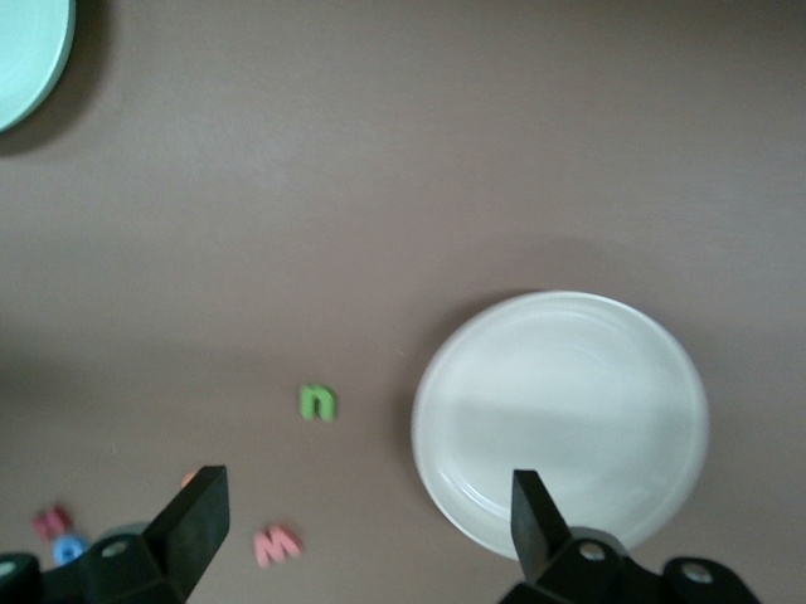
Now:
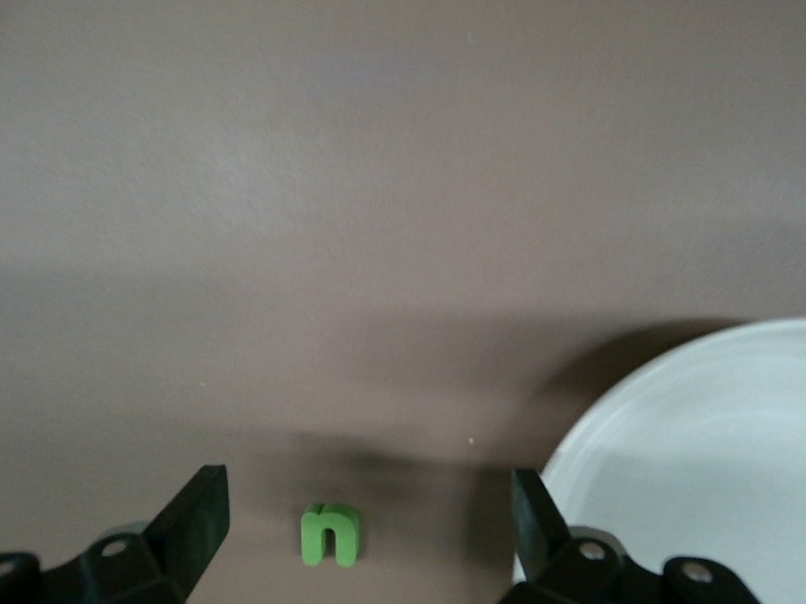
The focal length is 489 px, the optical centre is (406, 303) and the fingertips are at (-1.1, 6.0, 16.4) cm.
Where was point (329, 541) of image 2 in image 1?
[316, 406]
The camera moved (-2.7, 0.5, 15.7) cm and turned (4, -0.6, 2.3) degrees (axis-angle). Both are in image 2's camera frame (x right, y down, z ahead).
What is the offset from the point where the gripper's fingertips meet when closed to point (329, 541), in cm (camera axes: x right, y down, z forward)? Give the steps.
Same point in image 1: (316, 406)
Lens distortion: small
Without the rotation = (316, 406) rotated by (-4, 0.6, -2.3) degrees = (325, 446)
Shift in y = 446 − 541 = -95 px
Pixels from centre = 446 − 303 = 143 px
Depth = (focal length × move down − pixels from centre × move ahead) / shift = (489 × 0.5 − 143 × 15.7) / (-95) = (244.5 − 2245.1) / (-95) = -2000.6 / (-95) = 21.1 cm
Right of the camera = (x − centre x) × depth / focal length = (329 − 406) × 21.1 / 489 = -3.3 cm
Down from the camera = (y − centre y) × depth / focal length = (541 − 303) × 21.1 / 489 = 10.3 cm
From the fingertips = (right, down, depth) − fingertips = (-3.3, 10.3, 21.1) − (-1.1, 6.0, 16.4) = (-2.2, 4.3, 4.7) cm
Between the fingers? no
